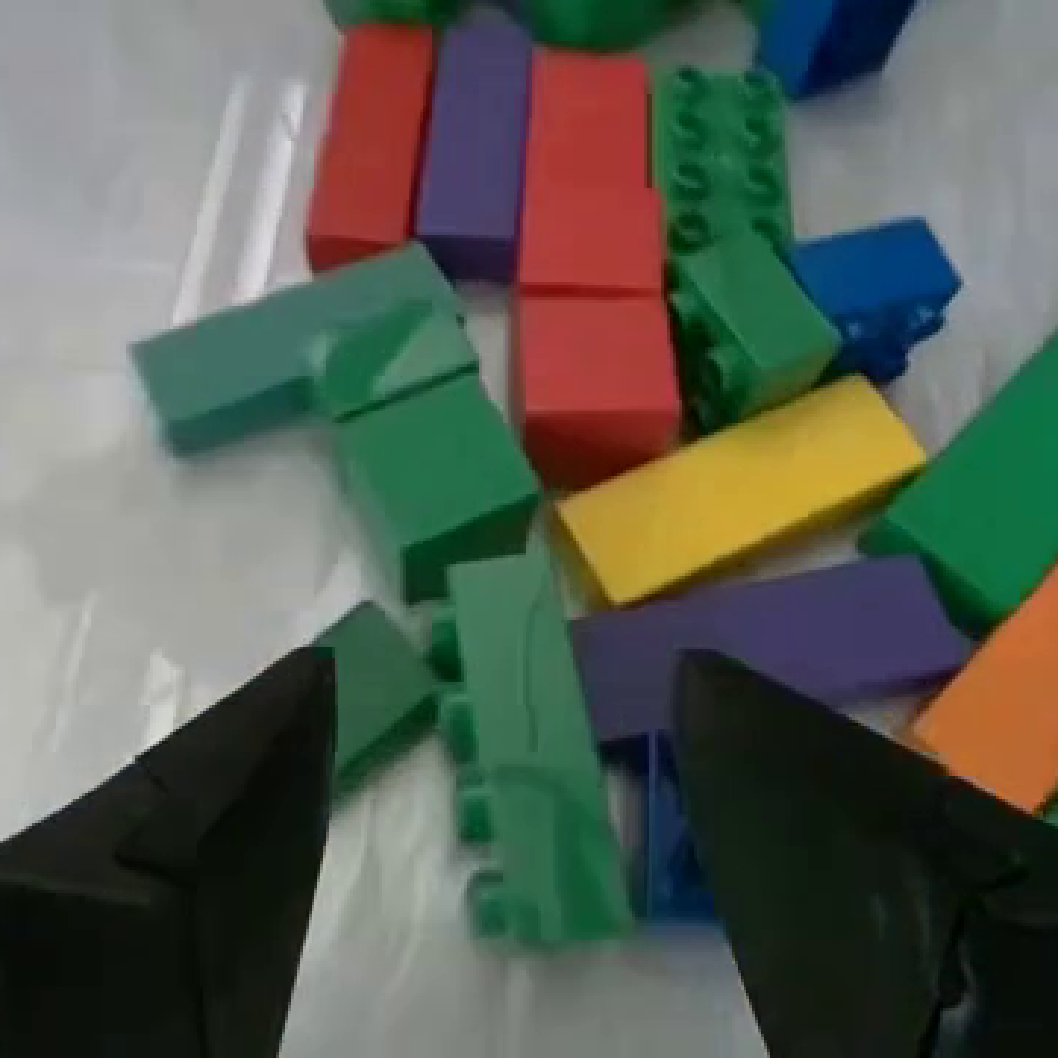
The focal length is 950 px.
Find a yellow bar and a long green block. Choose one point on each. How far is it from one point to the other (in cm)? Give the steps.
Yellow bar: pixel (780, 474), depth ≈ 19.2 cm
Long green block: pixel (512, 715), depth ≈ 16.4 cm
Difference across the image ≈ 7.2 cm
Depth difference = 19.2 − 16.4 = 2.8 cm
Straight-line distance = √(difference across the image² + depth difference²) = √(7.2² + 2.8²) = 7.7 cm
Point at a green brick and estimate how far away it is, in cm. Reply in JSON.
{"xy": [1027, 474], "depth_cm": 19.4}
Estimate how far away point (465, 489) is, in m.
0.18
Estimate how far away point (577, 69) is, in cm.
24.6
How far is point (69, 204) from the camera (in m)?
0.25
